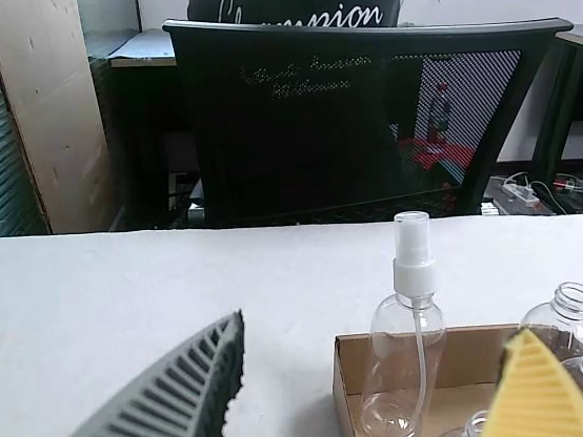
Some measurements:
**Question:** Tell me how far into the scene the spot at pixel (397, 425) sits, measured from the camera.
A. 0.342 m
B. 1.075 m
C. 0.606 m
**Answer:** A

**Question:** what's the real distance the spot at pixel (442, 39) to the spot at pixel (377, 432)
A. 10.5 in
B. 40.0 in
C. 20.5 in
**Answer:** C

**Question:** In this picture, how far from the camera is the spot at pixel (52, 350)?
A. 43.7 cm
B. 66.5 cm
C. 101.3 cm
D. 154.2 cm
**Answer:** A

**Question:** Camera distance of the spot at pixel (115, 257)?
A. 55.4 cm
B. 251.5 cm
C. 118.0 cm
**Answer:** A

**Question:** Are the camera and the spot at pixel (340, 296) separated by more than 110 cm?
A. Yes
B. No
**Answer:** B

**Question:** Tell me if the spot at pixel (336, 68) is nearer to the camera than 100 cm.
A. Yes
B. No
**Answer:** A

